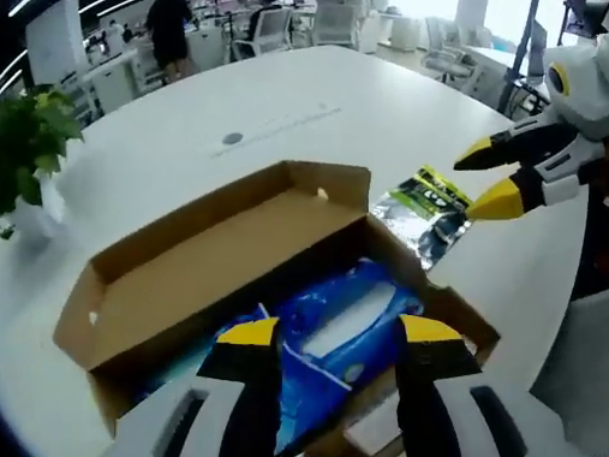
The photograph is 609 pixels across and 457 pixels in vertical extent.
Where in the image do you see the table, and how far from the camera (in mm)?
(306, 125), 469 mm

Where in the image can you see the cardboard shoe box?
[452,320]

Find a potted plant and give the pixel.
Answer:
(6, 155)

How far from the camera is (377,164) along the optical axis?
387 millimetres

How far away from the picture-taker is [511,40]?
7.050 feet

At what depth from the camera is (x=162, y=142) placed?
474 mm

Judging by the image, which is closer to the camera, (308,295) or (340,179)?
(308,295)

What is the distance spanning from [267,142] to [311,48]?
799 millimetres

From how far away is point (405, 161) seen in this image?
38.9 cm

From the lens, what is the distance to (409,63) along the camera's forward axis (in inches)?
119.48

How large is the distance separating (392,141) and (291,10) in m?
2.469

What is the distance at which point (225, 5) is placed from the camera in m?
2.063

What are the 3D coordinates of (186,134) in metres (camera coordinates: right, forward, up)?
(-0.264, 0.485, 0.197)

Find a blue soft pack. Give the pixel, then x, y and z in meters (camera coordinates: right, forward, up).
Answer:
(336, 336), at (0.023, 0.188, -0.086)

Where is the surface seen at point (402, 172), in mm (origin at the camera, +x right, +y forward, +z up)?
(155, 373, 88)

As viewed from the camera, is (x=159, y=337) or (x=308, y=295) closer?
(x=159, y=337)

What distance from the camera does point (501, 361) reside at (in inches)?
7.26

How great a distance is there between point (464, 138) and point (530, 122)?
327 millimetres

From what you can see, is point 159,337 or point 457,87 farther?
point 457,87

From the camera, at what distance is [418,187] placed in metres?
0.349

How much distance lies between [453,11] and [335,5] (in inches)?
108.95
